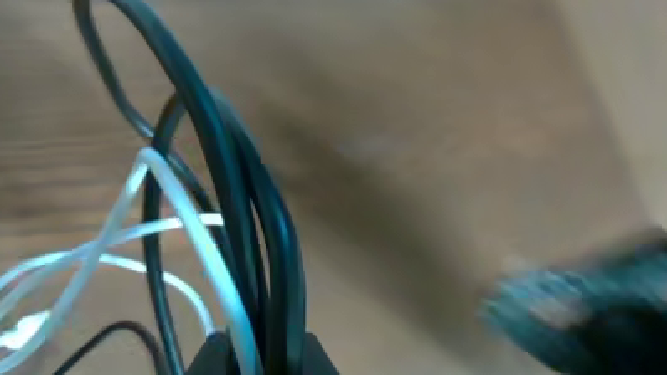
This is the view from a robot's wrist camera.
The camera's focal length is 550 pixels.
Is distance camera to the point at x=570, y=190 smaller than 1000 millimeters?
Yes

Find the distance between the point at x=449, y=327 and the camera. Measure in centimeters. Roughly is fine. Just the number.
51

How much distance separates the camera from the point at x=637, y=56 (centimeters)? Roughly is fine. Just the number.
80

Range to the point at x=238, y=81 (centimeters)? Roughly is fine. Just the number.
44

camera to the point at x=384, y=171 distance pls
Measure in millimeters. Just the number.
513

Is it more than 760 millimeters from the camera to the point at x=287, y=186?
No

